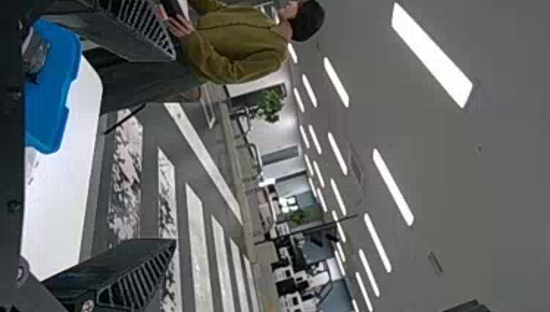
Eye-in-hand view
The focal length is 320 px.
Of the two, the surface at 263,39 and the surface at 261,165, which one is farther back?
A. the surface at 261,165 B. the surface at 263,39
A
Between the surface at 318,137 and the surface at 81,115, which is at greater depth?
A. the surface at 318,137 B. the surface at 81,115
A
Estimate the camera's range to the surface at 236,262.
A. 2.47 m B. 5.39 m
B
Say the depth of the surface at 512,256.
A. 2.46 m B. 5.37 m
A
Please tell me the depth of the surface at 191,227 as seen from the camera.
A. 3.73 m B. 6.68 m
A
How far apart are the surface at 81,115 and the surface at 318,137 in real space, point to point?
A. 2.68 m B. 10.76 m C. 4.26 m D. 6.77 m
D
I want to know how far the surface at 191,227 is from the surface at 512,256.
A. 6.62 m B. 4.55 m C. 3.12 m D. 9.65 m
C
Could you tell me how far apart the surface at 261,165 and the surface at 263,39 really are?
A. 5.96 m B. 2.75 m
A
